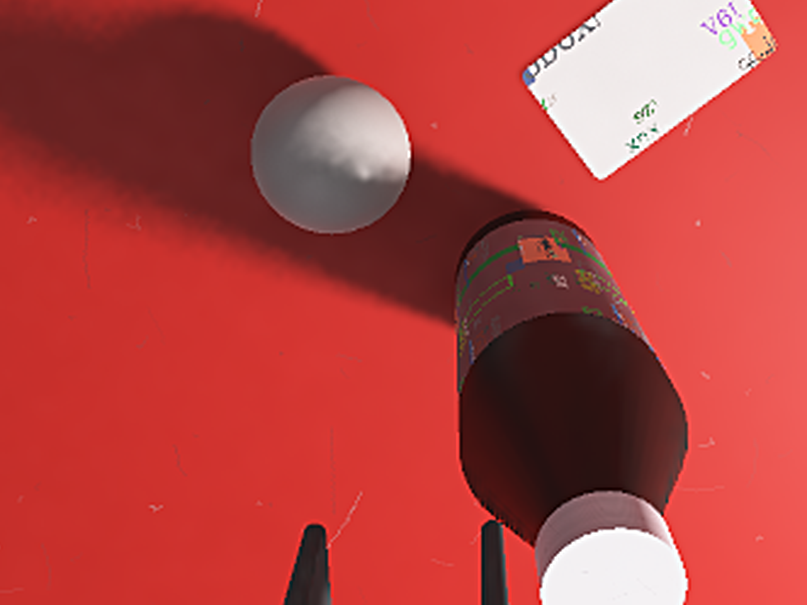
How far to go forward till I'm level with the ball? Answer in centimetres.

Approx. 16.1 cm

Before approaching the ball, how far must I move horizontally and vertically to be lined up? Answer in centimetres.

Left: 3.4 cm, up: 3.6 cm

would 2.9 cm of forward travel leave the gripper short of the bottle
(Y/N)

Y

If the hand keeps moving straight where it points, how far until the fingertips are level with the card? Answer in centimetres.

Approx. 21.8 cm

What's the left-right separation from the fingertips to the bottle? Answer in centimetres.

Right: 3.4 cm

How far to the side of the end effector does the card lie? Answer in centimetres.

Right: 8.2 cm

